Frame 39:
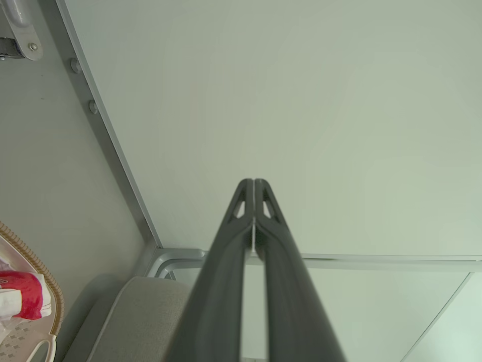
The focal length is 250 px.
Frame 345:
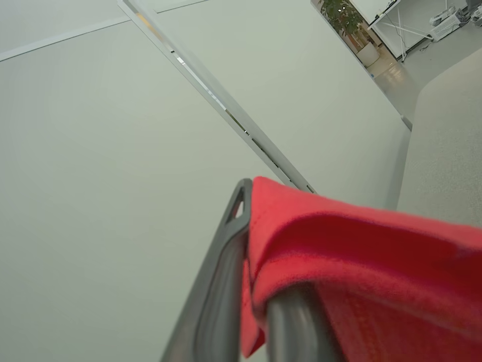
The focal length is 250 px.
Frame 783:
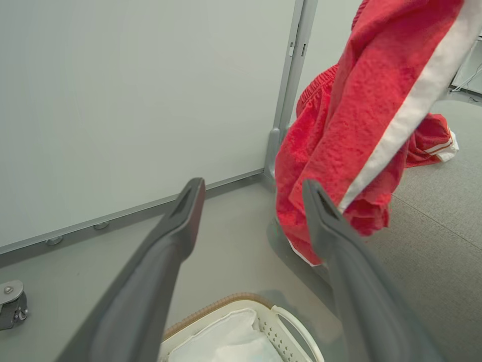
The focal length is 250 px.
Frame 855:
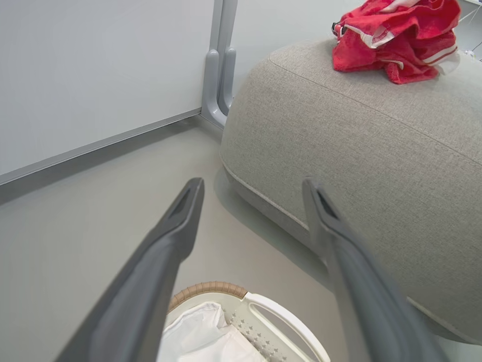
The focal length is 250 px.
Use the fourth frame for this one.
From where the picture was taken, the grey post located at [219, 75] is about 67.8 centimetres away.
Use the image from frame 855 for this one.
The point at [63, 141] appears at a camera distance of 46.0 centimetres.
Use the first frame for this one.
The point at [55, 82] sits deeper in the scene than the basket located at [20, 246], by 21.3 centimetres.
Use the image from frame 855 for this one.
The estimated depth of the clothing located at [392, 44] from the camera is 30.1 centimetres.
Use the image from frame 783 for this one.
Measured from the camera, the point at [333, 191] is 18.7 centimetres away.
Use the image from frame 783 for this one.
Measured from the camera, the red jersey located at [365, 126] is 17.7 centimetres away.
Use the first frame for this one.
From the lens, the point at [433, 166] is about 61.2 centimetres away.
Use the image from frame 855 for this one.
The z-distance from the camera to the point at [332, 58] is 35.6 centimetres.
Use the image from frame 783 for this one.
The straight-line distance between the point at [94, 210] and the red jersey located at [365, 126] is 64.1 centimetres.
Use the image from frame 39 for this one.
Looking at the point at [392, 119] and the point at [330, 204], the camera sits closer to the point at [392, 119].
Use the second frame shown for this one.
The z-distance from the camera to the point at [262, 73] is 90.0 centimetres.
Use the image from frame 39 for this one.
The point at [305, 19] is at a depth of 45.2 centimetres.
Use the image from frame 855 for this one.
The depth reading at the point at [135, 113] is 54.8 centimetres.
